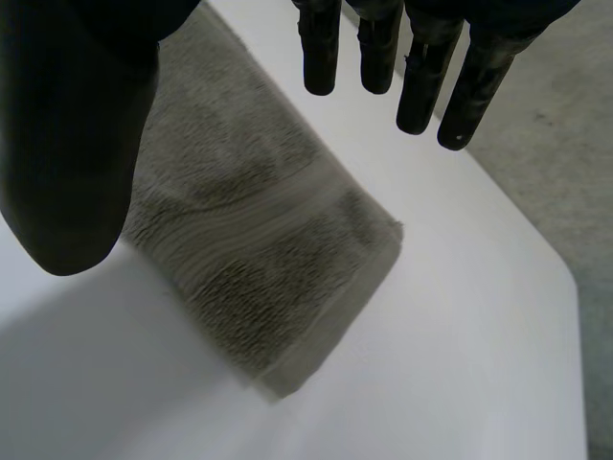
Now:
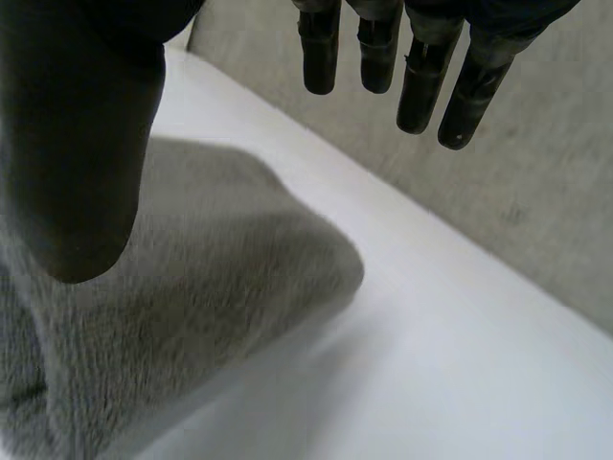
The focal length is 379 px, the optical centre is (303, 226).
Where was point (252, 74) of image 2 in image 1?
out of view
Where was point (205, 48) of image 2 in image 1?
out of view
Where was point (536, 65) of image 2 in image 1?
out of view
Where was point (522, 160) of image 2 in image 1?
out of view
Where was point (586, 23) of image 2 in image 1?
out of view
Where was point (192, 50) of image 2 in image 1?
out of view
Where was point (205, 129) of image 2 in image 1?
out of view
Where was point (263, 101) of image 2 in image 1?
out of view
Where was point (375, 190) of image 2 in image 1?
out of view
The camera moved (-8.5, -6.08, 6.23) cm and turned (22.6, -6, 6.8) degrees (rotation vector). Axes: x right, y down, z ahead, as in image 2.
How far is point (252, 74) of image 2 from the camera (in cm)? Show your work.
In image 1: out of view, so can't triangulate
Depth ≈ 80.1 cm
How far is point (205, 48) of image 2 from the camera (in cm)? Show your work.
In image 1: out of view, so can't triangulate
Depth ≈ 86.2 cm
